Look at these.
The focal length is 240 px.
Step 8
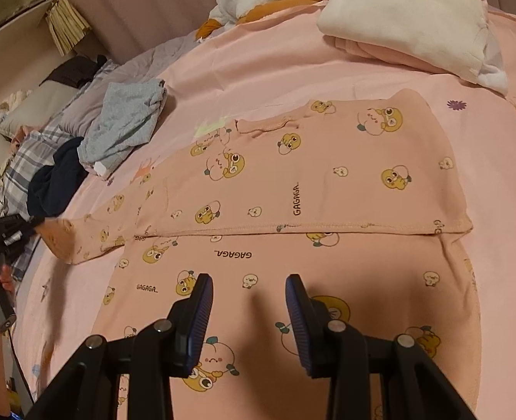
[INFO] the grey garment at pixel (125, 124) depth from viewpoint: 448 mm
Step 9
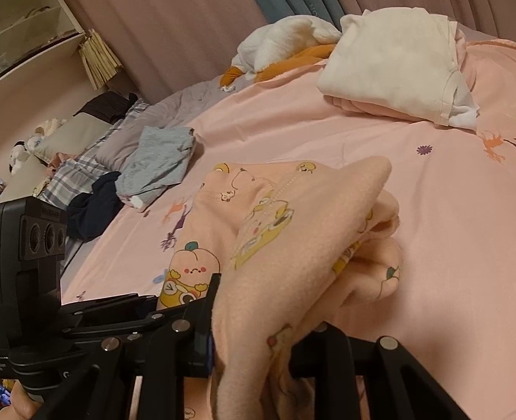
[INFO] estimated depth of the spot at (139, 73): 1267 mm
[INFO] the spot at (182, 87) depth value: 1303 mm
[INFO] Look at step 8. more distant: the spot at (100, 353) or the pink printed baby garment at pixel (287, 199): the pink printed baby garment at pixel (287, 199)
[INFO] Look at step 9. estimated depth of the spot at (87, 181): 797 mm
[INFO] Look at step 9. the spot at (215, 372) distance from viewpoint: 69 mm
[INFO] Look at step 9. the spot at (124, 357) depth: 63 mm
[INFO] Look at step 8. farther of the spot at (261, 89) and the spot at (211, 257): the spot at (261, 89)
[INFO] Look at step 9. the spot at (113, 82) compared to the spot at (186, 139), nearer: the spot at (186, 139)
